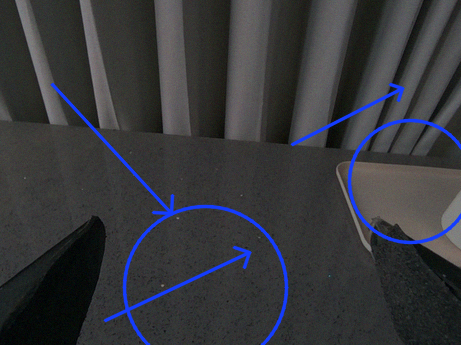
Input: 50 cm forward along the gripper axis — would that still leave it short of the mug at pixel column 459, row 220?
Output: No
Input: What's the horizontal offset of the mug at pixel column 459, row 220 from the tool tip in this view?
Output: Right 30.3 cm
